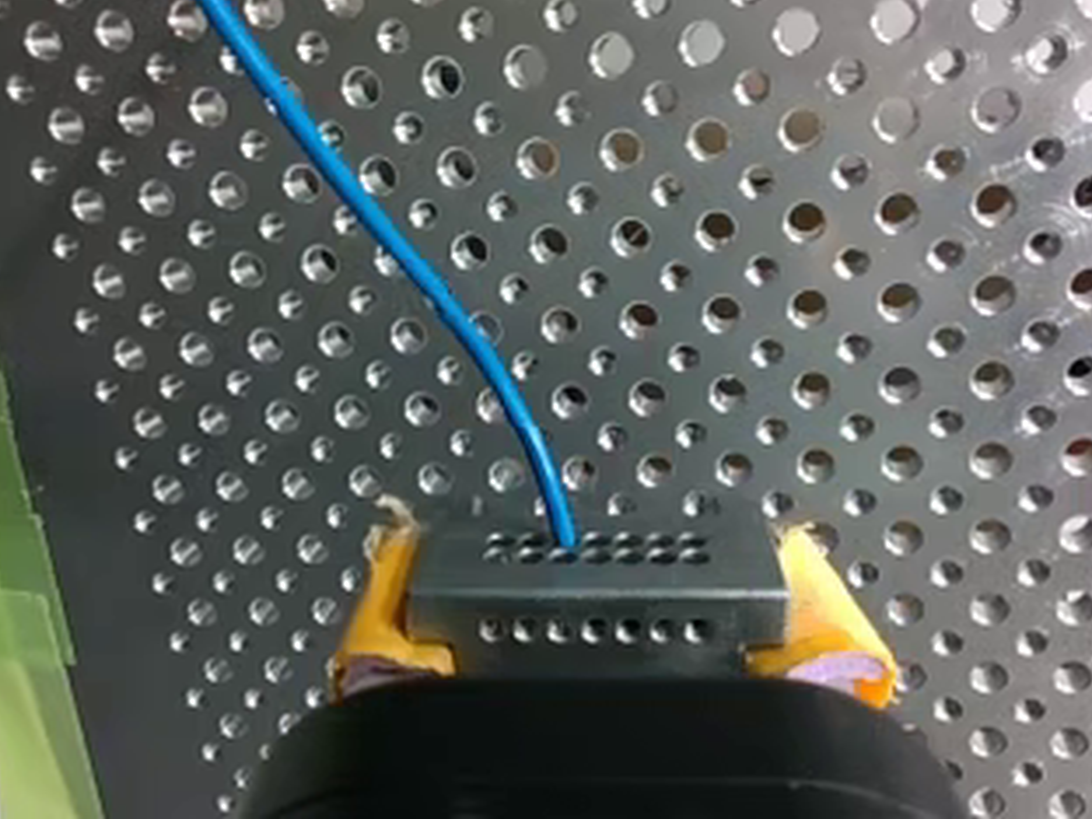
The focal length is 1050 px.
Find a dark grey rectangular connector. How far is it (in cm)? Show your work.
Location: (642, 603)
Endpoints: (411, 591), (785, 591)
Size in the image = 785 - 411 = 374 px
Actual size ≈ 4.3 cm
Depth = focal length · actual size / size in the image = 1050 · 4.3 / 374 = 12.1 cm
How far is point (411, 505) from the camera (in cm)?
28.7
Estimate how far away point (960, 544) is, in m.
0.261
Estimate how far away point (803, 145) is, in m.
0.235
